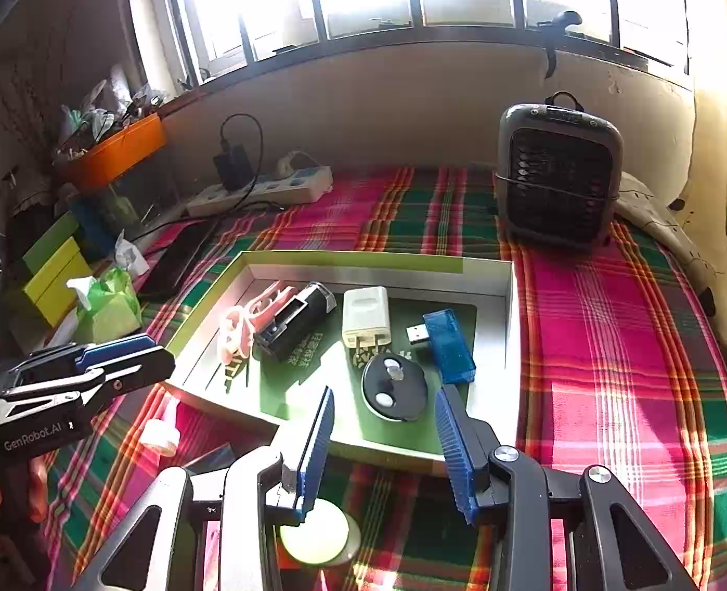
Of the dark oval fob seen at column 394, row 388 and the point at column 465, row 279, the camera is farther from the point at column 465, row 279.
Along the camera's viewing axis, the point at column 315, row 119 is 443mm out.
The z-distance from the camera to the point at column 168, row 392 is 207mm.
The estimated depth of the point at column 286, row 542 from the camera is 111mm.
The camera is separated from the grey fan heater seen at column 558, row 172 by 221mm.
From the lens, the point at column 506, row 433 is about 131mm away.
